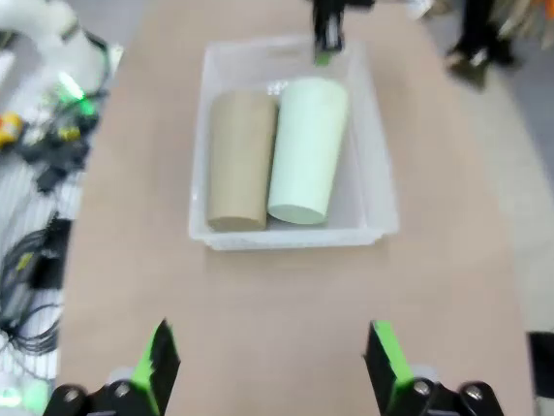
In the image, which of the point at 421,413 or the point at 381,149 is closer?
the point at 421,413

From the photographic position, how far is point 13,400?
40.5 cm

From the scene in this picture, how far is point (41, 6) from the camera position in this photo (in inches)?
19.43

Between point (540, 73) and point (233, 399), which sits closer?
point (233, 399)

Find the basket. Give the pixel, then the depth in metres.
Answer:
[291, 239], 0.351 metres

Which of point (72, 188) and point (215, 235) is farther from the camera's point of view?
point (72, 188)

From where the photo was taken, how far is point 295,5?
631mm

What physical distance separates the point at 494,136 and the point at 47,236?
1869 millimetres

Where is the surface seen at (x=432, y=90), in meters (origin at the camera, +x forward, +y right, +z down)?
(0.511, 0.252, -0.192)

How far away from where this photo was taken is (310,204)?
13.99 inches

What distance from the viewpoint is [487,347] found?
340 millimetres

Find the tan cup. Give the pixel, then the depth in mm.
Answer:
(239,158), 367 mm

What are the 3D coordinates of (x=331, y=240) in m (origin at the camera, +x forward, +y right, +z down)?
(0.378, 0.060, 0.036)

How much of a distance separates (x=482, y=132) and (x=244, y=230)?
1.645m

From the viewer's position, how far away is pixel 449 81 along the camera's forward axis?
520 mm

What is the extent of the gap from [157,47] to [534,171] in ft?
5.727

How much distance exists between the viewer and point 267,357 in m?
0.353

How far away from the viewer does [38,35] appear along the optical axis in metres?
0.545

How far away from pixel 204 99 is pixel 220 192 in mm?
139
